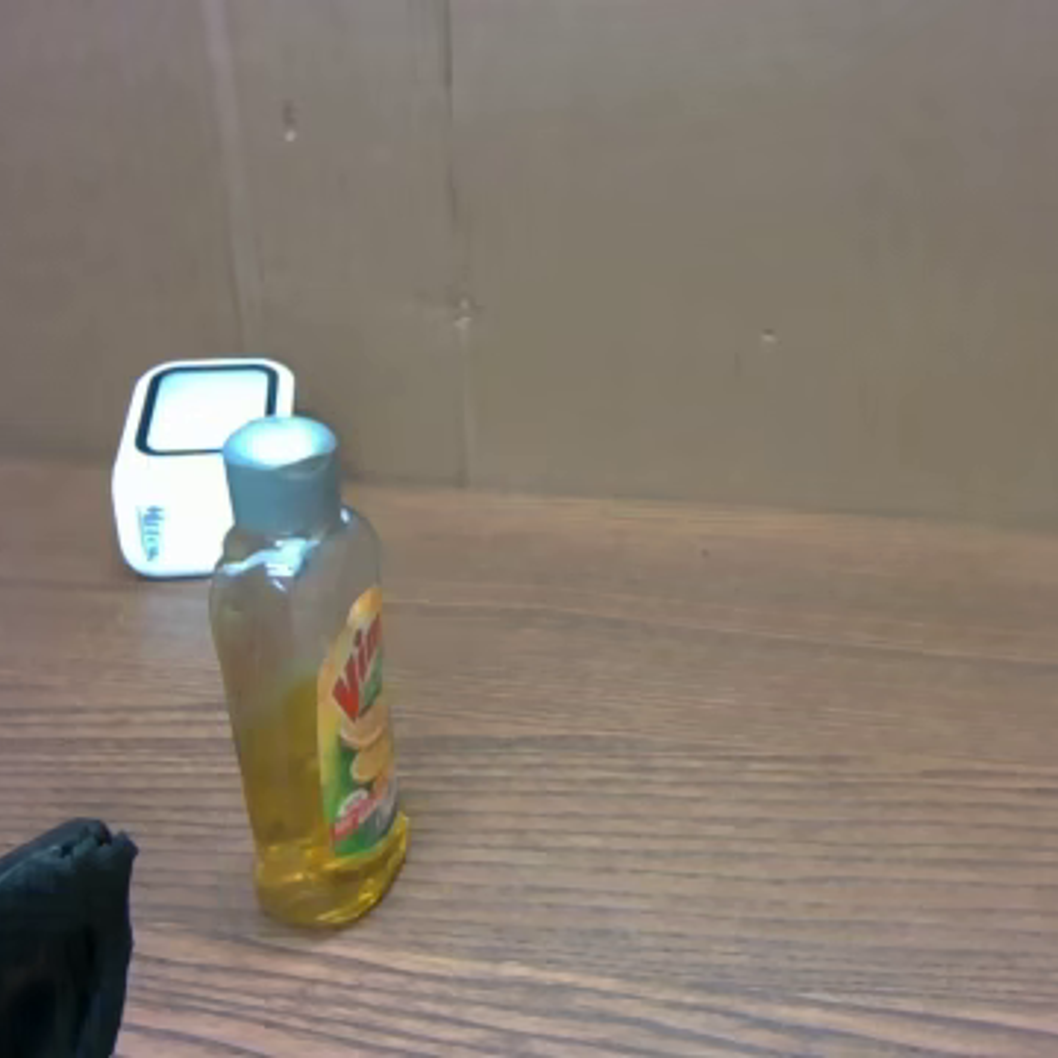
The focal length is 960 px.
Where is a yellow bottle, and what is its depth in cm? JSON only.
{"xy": [298, 627], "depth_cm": 27.5}
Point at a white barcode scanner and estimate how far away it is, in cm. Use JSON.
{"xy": [201, 398], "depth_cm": 54.7}
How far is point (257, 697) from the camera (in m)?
0.28
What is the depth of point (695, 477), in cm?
63.1
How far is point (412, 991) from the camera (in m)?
0.29
